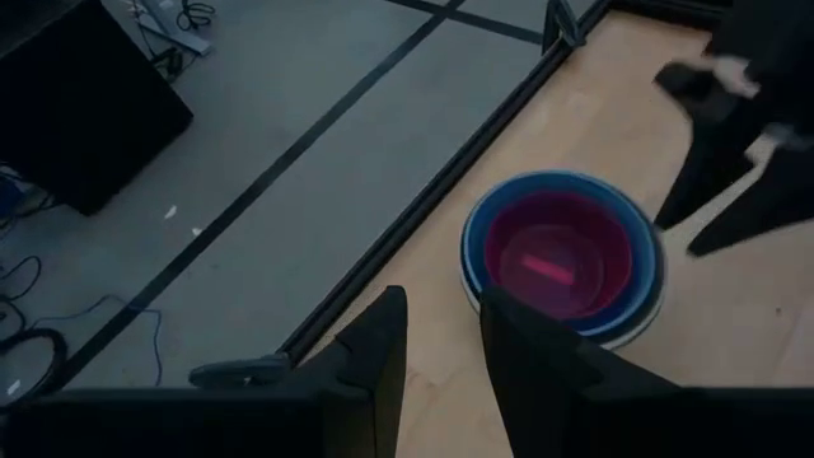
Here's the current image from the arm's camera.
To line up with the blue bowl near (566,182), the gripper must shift right.
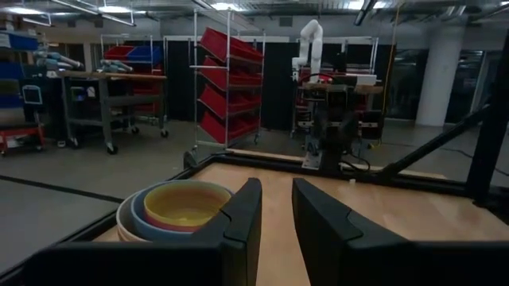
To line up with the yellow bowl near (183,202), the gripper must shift left.
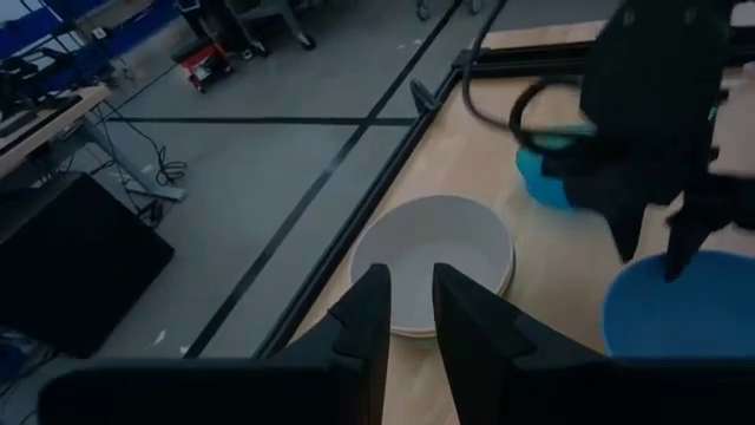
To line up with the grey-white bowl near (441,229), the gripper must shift right.
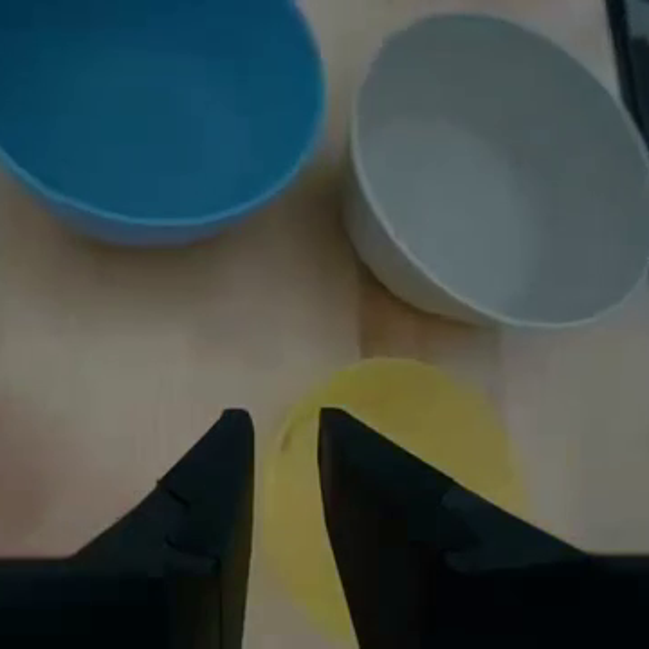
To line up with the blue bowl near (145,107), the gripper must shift left.
